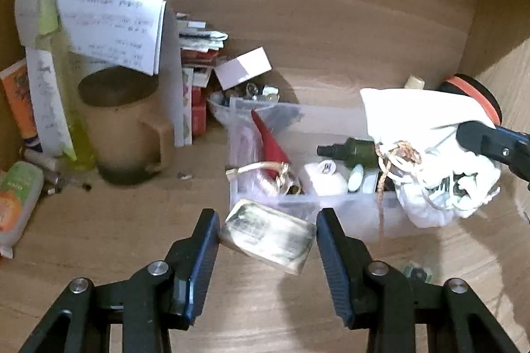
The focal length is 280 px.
Operator: A laser rangefinder at the camera fires one pulse that strikes both the dark lid at (118,87) and the white cloth drawstring pouch. Does the reflection off the dark lid at (118,87) come back later?
Robot: yes
Operator: If a divider is placed between the worn silvery-gold lid at (269,238) and the white cloth drawstring pouch, on which side of it in the image does the white cloth drawstring pouch end up, right or left?
Robot: right
Operator: To shift the view from the dark lid at (118,87) toward the dark green spray bottle at (352,149), should the camera pan right or left?
Robot: right
Operator: If a robot wrongly reported which side of the worn silvery-gold lid at (269,238) the white cloth drawstring pouch is on, what did it report, right or left?
Robot: left
Operator: If the dark lid at (118,87) were slid straight toward the dark green spray bottle at (352,149), would it move right or left across the image?
Robot: right
